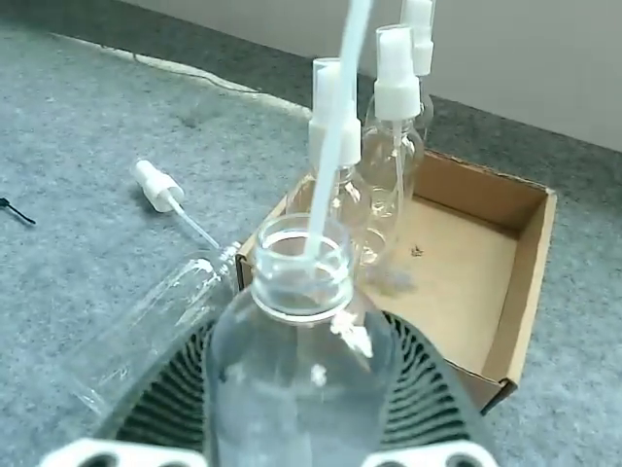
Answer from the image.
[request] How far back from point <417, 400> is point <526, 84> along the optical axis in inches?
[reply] 12.6 inches
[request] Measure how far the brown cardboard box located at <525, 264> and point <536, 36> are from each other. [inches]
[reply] 9.1 inches
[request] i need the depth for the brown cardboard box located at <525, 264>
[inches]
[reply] 10.6 inches
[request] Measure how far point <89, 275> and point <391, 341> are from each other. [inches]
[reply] 9.0 inches
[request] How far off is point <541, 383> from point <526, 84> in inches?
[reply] 11.3 inches
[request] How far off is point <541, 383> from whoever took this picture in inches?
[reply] 9.5 inches
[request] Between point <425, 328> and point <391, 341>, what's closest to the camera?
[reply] point <391, 341>
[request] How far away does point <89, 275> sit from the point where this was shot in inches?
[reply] 10.6 inches
